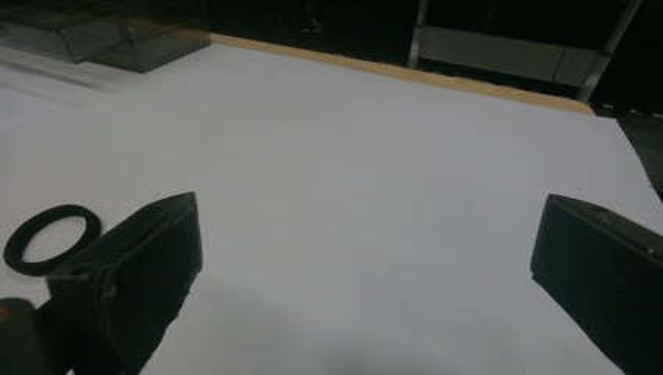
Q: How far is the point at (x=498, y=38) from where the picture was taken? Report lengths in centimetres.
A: around 150.1 centimetres
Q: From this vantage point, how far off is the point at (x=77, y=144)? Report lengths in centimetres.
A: around 27.5 centimetres
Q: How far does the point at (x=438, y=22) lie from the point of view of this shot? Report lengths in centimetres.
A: around 159.7 centimetres
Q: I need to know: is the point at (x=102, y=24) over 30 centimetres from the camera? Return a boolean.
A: true
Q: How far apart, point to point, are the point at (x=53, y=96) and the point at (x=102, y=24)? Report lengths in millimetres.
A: around 91 millimetres
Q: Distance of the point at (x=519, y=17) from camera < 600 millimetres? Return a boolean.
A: false
